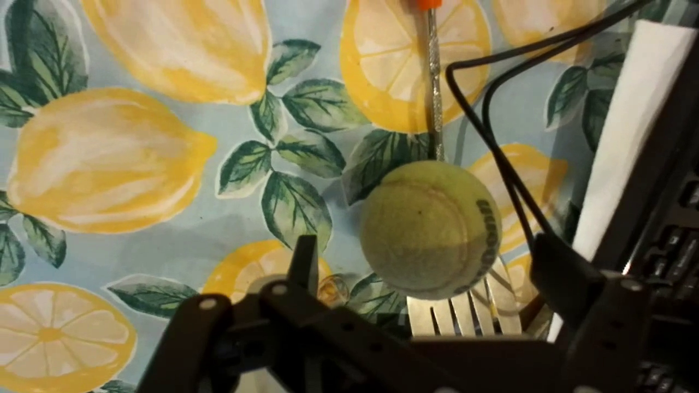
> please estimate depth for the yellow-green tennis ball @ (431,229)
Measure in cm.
16.2 centimetres, roughly.
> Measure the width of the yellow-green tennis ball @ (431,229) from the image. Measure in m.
Maybe 0.060 metres.
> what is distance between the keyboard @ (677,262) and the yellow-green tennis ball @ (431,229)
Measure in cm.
Close to 17.8 centimetres.
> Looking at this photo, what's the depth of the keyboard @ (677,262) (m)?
0.236 metres.
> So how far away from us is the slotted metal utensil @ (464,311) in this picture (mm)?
Roughly 234 millimetres.
